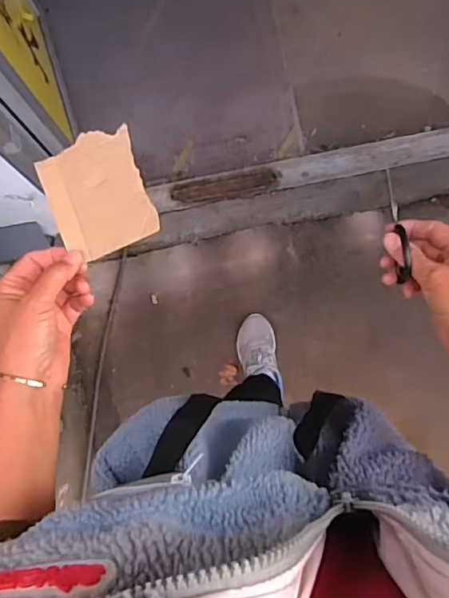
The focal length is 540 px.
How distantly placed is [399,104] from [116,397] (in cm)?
114.4

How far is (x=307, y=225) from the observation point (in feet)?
5.029

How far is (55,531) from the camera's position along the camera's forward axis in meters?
0.284

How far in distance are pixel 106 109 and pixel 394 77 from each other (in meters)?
0.824

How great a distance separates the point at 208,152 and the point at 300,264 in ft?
1.360

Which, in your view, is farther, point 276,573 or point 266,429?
point 266,429

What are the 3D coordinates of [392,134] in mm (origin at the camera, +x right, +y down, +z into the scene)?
(472, -462, 1563)

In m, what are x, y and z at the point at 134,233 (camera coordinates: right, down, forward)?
(-0.079, -0.057, 0.470)

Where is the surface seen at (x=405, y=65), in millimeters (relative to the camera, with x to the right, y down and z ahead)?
(504, -653, 1559)

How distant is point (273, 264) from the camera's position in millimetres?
1527

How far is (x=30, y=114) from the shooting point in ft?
3.555

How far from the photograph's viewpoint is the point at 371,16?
155.3cm

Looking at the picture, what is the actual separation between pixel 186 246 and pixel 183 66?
550 millimetres

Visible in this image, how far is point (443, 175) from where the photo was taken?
1.544 m

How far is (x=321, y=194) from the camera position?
1527mm

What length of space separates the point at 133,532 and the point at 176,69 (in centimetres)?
157.6

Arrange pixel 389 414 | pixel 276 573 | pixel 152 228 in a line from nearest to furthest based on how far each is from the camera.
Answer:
pixel 276 573, pixel 152 228, pixel 389 414

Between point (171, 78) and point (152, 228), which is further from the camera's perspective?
point (171, 78)

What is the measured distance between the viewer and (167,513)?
28.6cm

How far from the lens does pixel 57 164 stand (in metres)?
0.473

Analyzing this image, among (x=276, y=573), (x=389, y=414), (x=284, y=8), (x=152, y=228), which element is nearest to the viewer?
(x=276, y=573)

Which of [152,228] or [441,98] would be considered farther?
[441,98]

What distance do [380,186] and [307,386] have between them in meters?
0.586
